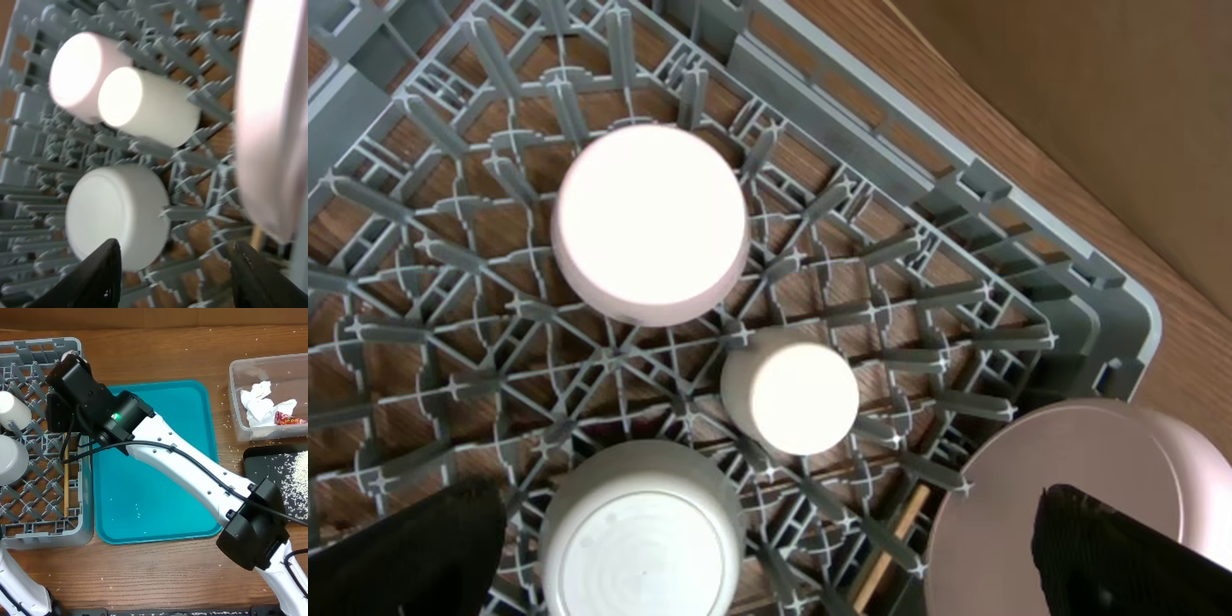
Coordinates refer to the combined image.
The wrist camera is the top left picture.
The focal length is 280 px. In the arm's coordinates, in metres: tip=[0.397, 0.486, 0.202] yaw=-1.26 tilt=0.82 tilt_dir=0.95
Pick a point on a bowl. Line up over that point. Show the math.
Bowl: pixel (117, 213)
Going straight down, the gripper lands at: (288, 226)
Gap right in the image ≈ -0.132 m
Gap up in the image ≈ 0.011 m
Image right, in the arm's axes = (cos(yaw), sin(yaw)) = (cos(-1.26), sin(-1.26)) = (0.306, -0.952)
Image up, in the arm's axes = (-sin(yaw), cos(yaw)) = (0.952, 0.306)
Move = gap right × image right + gap up × image up = -0.132 × (0.306, -0.952) + 0.011 × (0.952, 0.306) = (-0.030, 0.129) m
Goal = tip + move = (0.397, 0.486) + (-0.030, 0.129) = (0.367, 0.615) m
Distance to move = √((-0.030)² + 0.129²) = 0.132 m
Already lined up (within 0.02 m)? 0.132 ≥ 0.02, so no
